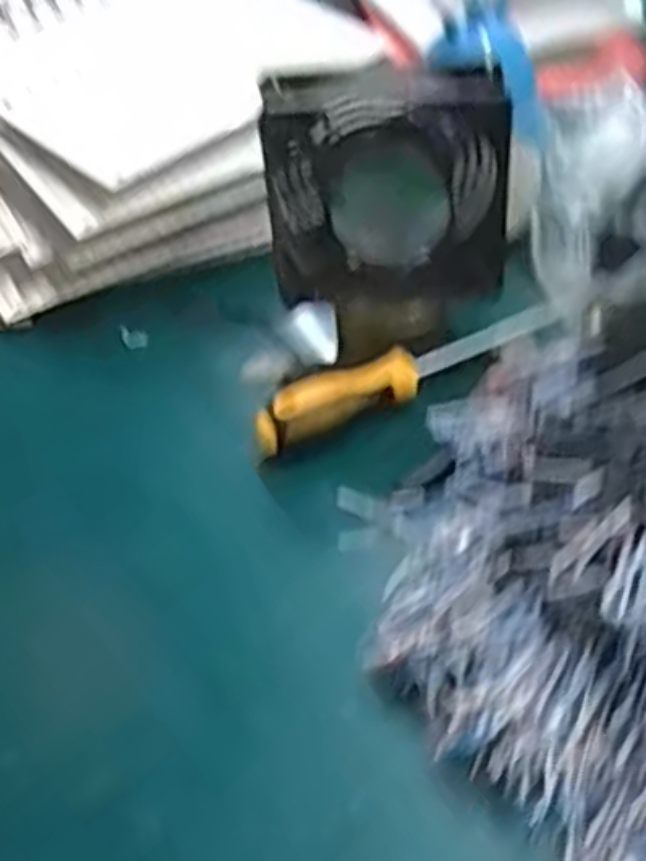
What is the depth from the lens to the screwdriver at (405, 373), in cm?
55.0
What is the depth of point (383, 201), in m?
0.523
